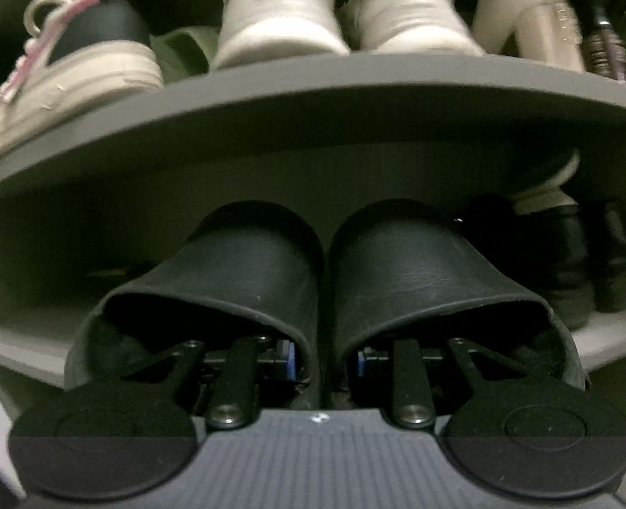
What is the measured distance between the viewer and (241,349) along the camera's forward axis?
8.8cm

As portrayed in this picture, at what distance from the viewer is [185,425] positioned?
52 mm

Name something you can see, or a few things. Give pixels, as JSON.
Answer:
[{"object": "pink-and-black sneaker", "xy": [79, 64]}, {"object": "beige boot", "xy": [528, 20]}]

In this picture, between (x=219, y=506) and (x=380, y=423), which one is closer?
(x=219, y=506)

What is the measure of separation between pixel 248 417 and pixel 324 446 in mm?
17

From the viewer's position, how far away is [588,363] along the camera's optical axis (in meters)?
0.14

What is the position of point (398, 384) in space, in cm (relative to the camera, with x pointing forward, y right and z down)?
(6.9, 2.0, 3.0)

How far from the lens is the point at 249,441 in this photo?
0.05 meters

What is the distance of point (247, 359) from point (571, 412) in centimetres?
8.0

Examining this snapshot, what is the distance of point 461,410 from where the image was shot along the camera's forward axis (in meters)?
0.05

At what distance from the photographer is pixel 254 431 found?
53mm

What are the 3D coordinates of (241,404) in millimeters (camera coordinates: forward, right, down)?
(61, -15, 31)

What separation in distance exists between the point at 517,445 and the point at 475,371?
2.7 cm

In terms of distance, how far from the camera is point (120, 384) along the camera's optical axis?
61 millimetres

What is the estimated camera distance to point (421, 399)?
0.06 m

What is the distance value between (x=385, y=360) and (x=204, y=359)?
53 millimetres
